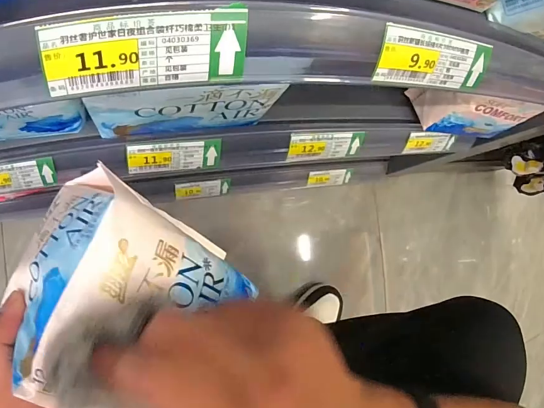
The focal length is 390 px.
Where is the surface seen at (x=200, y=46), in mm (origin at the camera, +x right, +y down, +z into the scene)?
(-30, -72, 163)

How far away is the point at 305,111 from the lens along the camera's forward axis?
403 mm

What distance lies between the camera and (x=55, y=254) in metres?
0.161

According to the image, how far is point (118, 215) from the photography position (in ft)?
0.535

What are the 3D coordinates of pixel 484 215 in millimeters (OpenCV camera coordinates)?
(622, 27, 1001)

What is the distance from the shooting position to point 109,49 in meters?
0.149

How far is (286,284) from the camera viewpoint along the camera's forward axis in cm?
78.0

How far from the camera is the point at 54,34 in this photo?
134 millimetres

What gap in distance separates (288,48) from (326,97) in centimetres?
22.6

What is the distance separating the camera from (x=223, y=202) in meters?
0.784

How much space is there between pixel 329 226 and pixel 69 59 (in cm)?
72.4

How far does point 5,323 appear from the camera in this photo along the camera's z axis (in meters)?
0.157

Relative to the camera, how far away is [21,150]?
0.314 meters

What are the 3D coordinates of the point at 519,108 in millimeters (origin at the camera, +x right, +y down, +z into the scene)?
(291, -110, 371)
